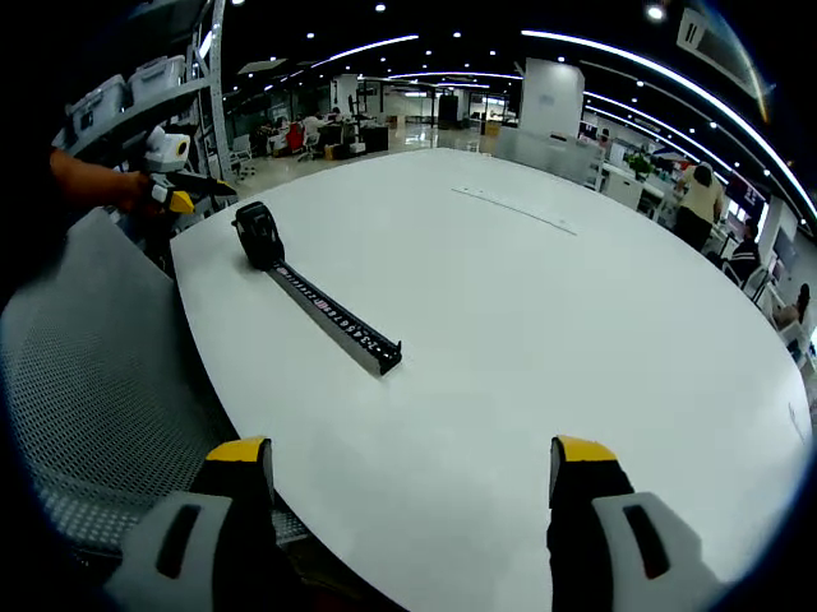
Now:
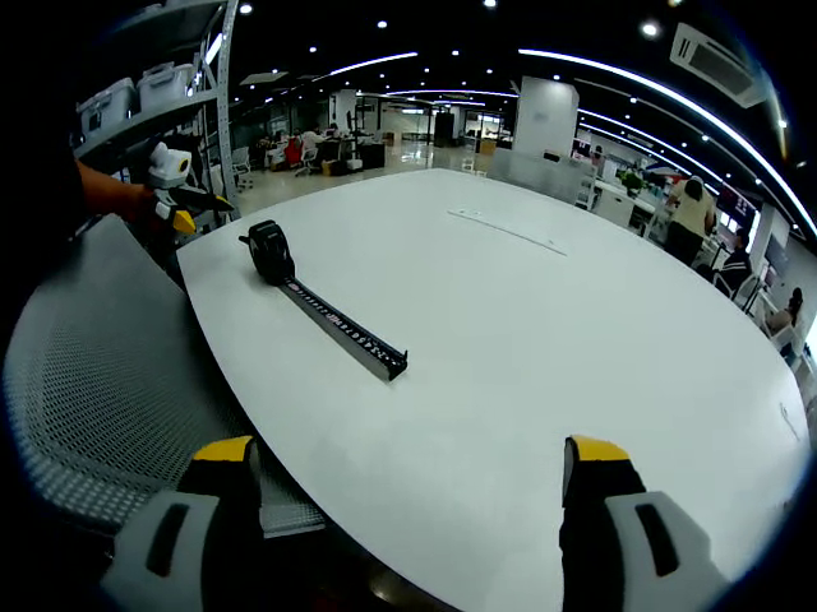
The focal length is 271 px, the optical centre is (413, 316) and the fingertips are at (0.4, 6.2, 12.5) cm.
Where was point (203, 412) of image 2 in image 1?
[188, 418]
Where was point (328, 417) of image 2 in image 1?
[312, 416]
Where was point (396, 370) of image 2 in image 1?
[388, 363]
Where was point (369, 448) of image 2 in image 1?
[358, 447]
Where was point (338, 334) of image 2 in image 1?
[327, 323]
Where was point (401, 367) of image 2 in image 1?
[394, 360]
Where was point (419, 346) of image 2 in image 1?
[415, 334]
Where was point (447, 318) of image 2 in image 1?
[446, 303]
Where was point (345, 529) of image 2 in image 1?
[320, 539]
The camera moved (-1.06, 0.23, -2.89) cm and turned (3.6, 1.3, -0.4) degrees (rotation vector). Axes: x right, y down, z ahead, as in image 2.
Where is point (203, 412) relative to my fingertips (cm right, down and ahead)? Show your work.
Match in image 1: (188, 418)
Lens distortion: too large to triangulate
Depth by eye ≈ 19.6 cm
Right of the camera ≈ -20.8 cm
Down from the camera ≈ 9.6 cm
Offset = (right, down, depth) - fingertips = (-20.8, 9.6, 19.6) - (0.4, 6.2, 12.5) = (-21.2, 3.4, 7.1) cm
Would the fingertips close on that exact spot? no
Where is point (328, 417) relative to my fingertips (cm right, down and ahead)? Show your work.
Match in image 1: (312, 416)
Lens distortion: too large to triangulate
Depth by eye ≈ 21.4 cm
Right of the camera ≈ -7.3 cm
Down from the camera ≈ 8.8 cm
Offset = (right, down, depth) - fingertips = (-7.3, 8.8, 21.4) - (0.4, 6.2, 12.5) = (-7.7, 2.6, 8.9) cm
Would the fingertips close on that exact spot? no
